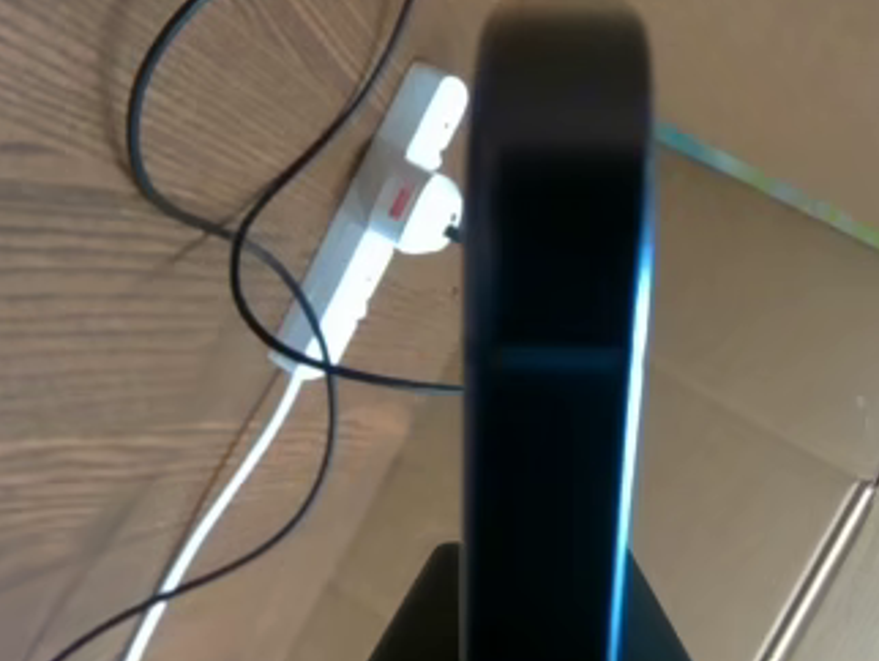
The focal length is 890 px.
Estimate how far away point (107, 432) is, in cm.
42.4
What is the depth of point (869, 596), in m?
0.86
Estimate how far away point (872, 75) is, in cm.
57.3
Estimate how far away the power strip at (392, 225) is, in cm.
56.1
